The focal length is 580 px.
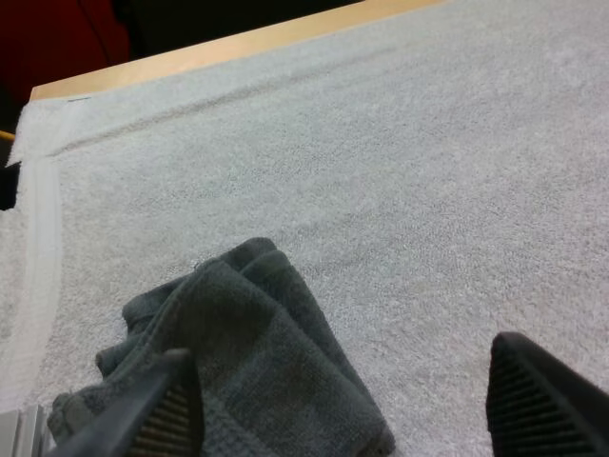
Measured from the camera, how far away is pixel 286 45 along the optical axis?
22.13 inches

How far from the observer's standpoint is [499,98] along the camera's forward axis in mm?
468

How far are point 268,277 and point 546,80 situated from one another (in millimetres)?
296

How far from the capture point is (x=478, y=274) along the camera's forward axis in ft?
1.16

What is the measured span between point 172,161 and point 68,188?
83 millimetres

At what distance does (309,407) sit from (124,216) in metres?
0.22

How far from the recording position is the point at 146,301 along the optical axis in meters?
0.35

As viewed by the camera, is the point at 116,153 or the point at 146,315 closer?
the point at 146,315

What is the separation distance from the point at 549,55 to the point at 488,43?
0.06 m

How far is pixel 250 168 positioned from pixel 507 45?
26.2cm

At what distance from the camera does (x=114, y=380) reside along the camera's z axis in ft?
1.02

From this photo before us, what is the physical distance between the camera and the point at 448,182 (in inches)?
16.11

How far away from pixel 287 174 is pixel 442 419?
0.22m

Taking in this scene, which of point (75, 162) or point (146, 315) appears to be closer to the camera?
point (146, 315)

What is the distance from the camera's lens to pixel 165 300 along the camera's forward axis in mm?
344

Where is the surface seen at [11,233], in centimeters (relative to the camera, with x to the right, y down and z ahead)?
(-22.5, -0.4, 43.2)

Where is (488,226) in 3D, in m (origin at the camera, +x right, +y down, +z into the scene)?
(0.112, -0.008, 0.377)

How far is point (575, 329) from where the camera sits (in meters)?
0.32

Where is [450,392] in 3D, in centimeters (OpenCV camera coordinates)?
(7.0, 8.1, 30.5)

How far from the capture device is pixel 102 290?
1.255 ft
